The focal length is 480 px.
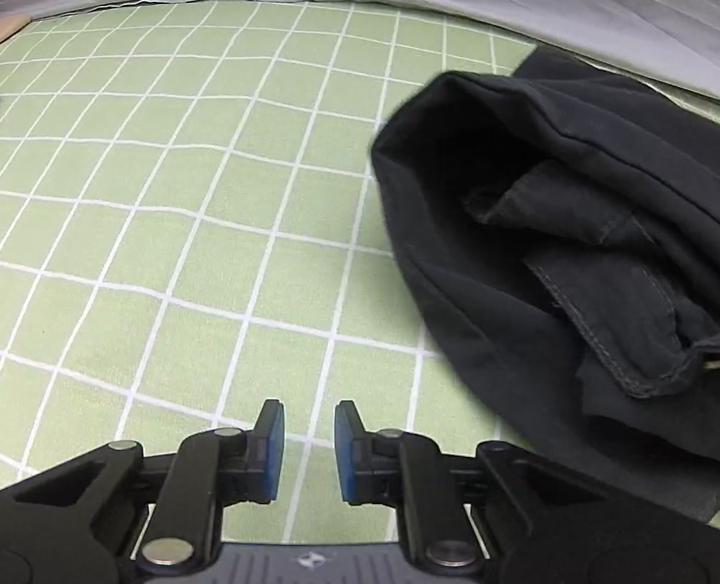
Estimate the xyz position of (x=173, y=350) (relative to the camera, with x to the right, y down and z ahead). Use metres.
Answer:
(-0.081, 0.025, 0.198)

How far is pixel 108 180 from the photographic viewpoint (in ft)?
0.790

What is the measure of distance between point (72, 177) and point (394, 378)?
0.697ft

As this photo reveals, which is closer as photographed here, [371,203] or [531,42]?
[371,203]

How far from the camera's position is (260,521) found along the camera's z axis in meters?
0.169

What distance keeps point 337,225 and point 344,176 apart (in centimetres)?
3.4

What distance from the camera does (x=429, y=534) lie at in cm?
6.5

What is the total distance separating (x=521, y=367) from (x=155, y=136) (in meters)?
0.235

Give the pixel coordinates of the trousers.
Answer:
(601, 249)

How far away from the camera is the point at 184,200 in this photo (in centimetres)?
23.8

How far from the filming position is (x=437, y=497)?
76mm

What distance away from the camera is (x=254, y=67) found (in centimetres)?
29.9

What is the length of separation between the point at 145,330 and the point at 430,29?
310 mm

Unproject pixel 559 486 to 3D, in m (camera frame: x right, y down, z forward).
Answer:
(0.039, 0.037, 0.082)

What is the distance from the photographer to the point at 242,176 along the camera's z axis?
0.817 ft

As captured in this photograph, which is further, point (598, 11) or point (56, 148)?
point (598, 11)

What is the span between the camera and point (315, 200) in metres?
0.245

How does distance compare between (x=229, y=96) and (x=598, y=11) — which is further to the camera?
(x=598, y=11)
